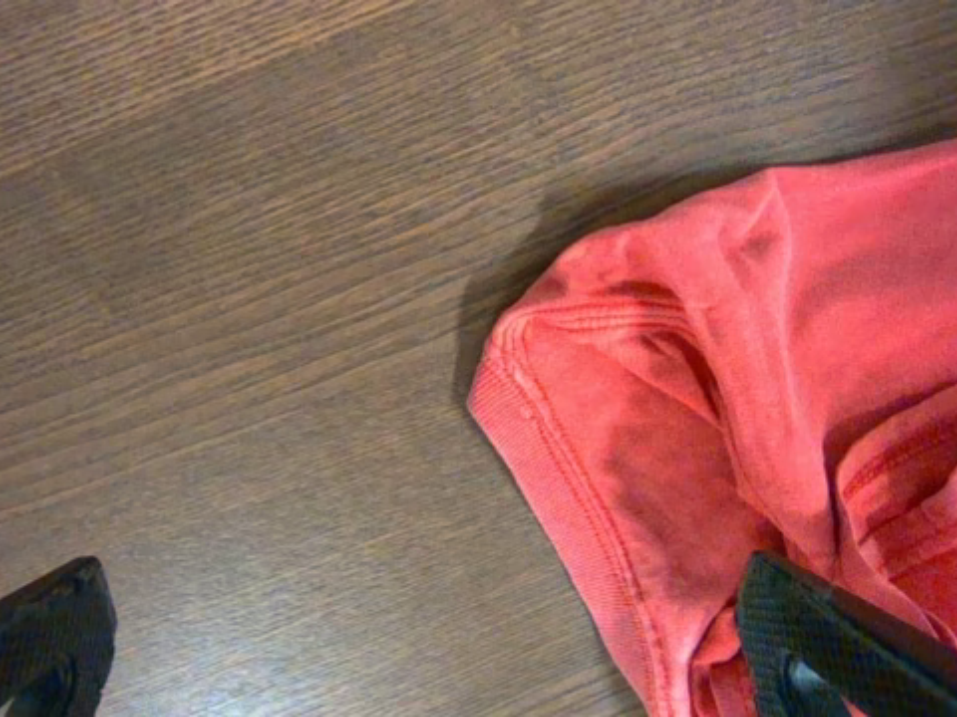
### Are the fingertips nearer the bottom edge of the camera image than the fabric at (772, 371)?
Yes.

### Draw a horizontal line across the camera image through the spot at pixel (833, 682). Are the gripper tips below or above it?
Above.

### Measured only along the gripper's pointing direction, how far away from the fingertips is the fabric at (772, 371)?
10.2 centimeters.

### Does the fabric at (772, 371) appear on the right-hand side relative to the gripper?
Yes.

